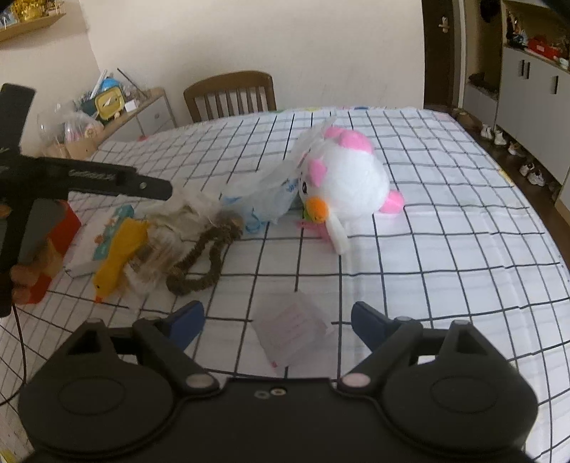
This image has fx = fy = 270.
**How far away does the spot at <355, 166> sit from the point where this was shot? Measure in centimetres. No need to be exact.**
I'd say 21 cm.

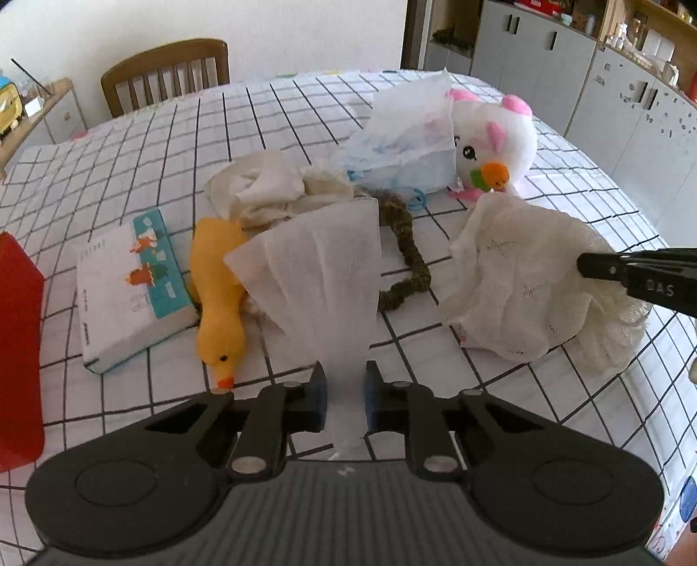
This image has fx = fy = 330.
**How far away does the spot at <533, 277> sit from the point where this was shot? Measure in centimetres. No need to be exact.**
I'd say 19 cm.

